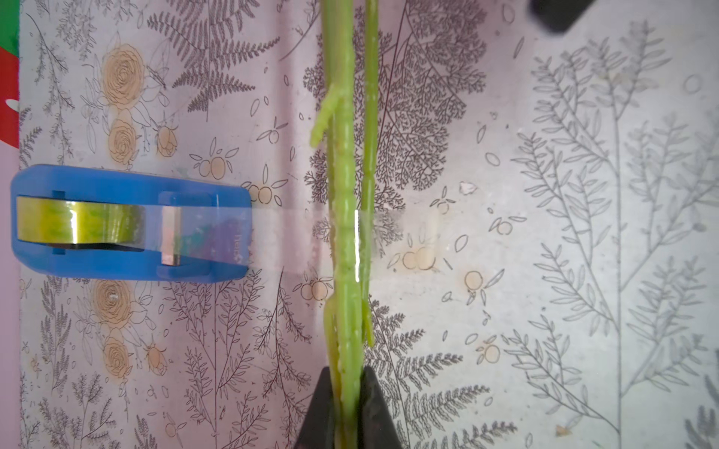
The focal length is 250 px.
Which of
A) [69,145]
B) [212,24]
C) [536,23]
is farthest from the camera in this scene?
[69,145]

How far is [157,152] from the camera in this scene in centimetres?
16.1

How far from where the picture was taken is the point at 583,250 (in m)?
0.106

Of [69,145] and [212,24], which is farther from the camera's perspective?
[69,145]

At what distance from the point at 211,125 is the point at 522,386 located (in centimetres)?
20.8

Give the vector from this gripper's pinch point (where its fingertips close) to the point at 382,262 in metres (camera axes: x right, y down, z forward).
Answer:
(0.016, -0.036, 0.032)

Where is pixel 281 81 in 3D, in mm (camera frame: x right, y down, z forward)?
(-38, -77, 137)

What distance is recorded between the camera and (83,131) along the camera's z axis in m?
0.177

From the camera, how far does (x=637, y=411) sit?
0.104m

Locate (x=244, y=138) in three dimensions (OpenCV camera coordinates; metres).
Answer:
(-0.062, -0.051, 0.145)

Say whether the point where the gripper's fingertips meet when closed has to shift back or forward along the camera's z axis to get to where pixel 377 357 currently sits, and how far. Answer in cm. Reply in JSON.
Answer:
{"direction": "forward", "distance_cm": 3.5}

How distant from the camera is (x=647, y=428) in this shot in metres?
0.103

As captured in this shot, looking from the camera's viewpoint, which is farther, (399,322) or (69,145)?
(69,145)

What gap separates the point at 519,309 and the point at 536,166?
6.0 cm

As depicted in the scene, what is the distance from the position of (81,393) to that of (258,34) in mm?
272

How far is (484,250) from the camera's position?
11.6 centimetres

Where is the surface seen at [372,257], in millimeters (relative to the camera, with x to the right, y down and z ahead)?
(11, 12, 128)

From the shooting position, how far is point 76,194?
0.120 metres

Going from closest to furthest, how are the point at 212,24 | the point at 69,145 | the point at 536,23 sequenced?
the point at 536,23 → the point at 212,24 → the point at 69,145

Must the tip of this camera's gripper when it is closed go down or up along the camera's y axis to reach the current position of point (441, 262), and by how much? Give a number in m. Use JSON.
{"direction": "up", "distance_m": 0.037}

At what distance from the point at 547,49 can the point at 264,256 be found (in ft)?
0.533

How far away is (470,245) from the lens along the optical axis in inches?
4.61

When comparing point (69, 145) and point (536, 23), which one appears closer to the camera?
point (536, 23)

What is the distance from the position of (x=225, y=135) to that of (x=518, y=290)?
0.172 m

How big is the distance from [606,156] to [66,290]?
33.9 centimetres

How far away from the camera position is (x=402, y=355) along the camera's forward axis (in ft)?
0.418

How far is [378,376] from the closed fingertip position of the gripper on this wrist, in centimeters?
4.3
